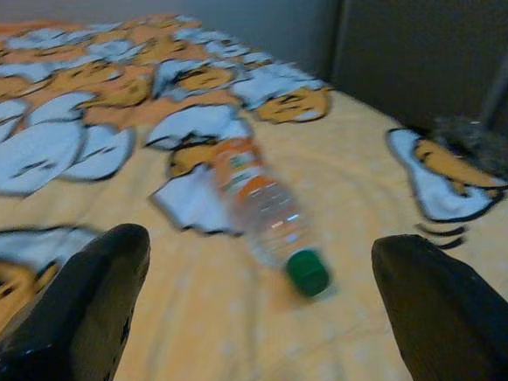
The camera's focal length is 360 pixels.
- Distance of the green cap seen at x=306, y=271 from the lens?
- 23.7 cm.
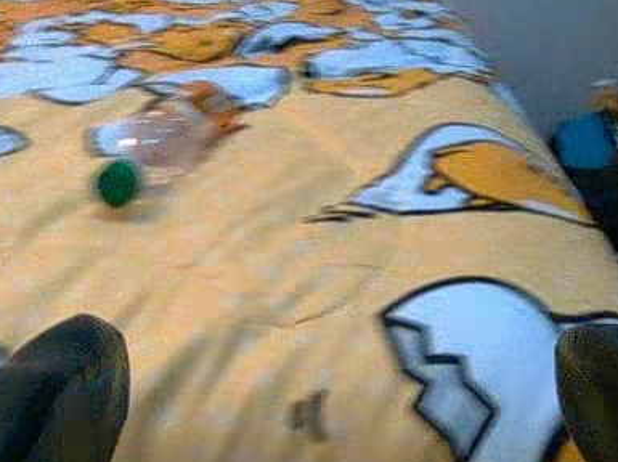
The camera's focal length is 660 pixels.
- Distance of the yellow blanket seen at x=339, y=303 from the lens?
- 35.4 cm.
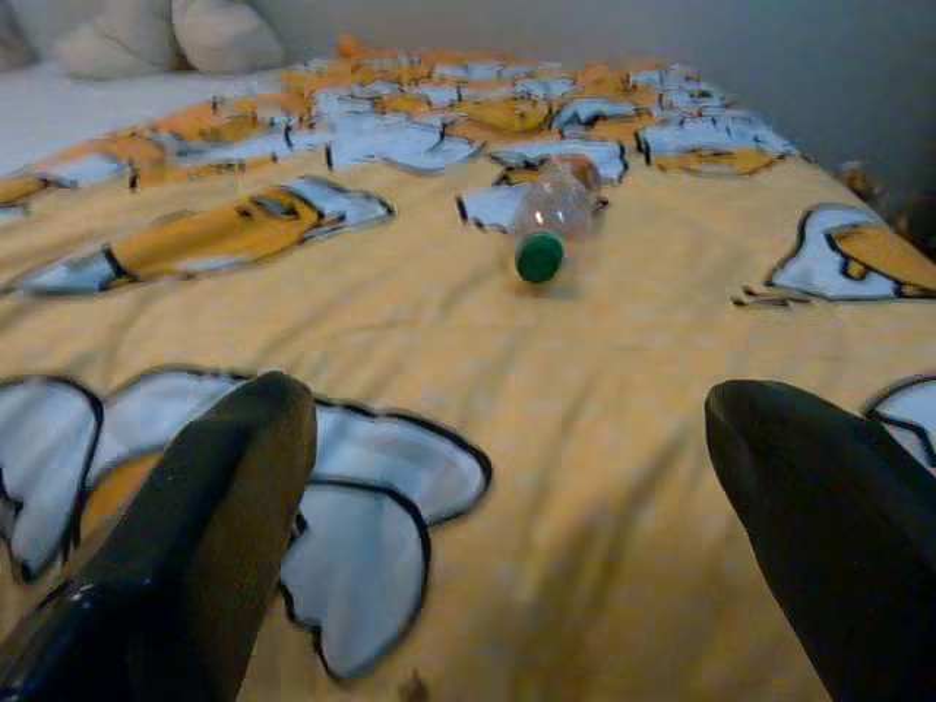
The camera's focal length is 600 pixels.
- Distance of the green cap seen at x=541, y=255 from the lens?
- 36.7 cm.
